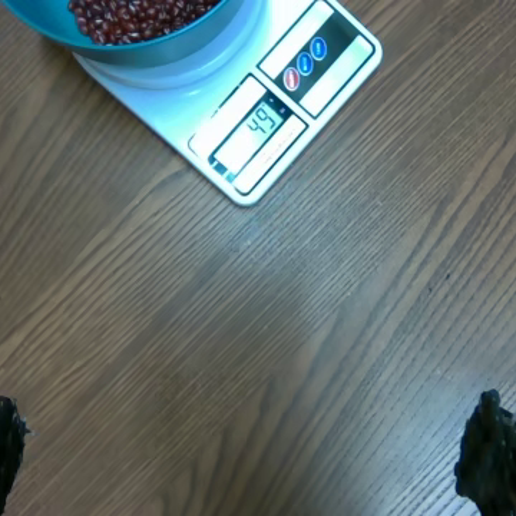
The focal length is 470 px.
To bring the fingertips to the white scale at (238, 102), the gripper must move 0.7cm left, 2.8cm up and 26.6cm forward.
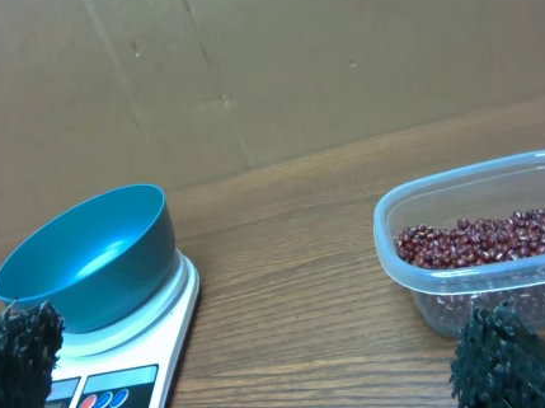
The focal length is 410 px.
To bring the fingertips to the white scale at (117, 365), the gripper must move 12.2cm left, 21.0cm down and 17.0cm forward.
